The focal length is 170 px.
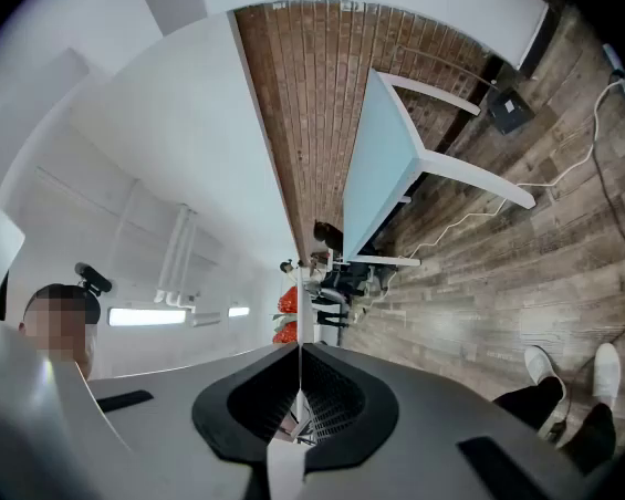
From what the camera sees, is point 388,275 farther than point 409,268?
Yes

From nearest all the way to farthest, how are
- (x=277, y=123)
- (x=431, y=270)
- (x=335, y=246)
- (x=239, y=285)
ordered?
1. (x=277, y=123)
2. (x=431, y=270)
3. (x=335, y=246)
4. (x=239, y=285)

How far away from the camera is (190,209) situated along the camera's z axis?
6.659 feet

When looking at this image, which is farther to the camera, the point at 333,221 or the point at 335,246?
the point at 333,221

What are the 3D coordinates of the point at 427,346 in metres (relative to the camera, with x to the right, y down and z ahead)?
(0.991, 0.802, 1.139)

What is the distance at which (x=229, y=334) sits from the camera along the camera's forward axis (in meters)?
4.00

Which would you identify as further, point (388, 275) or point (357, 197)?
point (388, 275)

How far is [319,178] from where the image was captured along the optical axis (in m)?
1.63

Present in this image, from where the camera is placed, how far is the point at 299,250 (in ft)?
12.09

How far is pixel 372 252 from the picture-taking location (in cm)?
201.3

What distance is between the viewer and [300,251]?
390.0 cm

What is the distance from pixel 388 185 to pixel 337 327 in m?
4.65

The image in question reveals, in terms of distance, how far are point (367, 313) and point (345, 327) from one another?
1693 millimetres

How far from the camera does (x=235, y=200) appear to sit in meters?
1.85

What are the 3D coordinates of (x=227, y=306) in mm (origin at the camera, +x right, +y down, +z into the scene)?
(-2070, 1380, 3619)

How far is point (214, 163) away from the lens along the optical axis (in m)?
1.27

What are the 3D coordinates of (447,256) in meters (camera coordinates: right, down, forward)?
(1.033, 0.033, 1.095)

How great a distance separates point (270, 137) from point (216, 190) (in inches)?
35.78

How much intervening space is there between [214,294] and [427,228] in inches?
148.51

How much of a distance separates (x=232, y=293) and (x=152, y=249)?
2387 millimetres

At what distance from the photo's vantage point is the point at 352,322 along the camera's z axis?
3.63 metres

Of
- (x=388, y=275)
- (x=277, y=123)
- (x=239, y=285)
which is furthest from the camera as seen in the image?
(x=239, y=285)

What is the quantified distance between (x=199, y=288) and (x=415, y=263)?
336.6 cm
